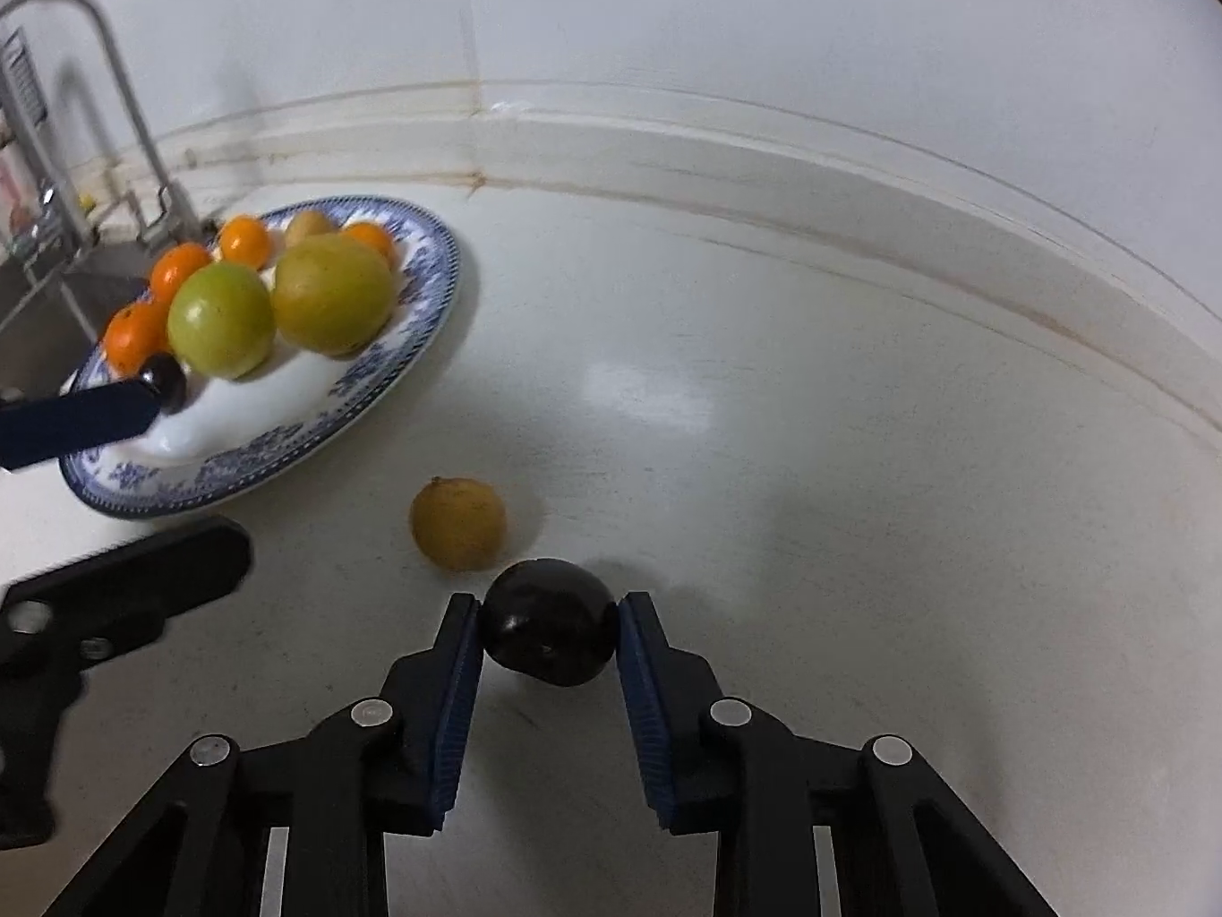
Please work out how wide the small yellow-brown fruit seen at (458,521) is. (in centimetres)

around 2.7 centimetres

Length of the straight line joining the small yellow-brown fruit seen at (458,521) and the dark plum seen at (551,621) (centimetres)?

around 4.3 centimetres

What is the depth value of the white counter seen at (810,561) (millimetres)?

around 144 millimetres

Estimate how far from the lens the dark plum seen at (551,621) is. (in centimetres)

around 10.7 centimetres

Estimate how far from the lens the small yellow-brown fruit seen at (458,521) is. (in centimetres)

around 13.8 centimetres

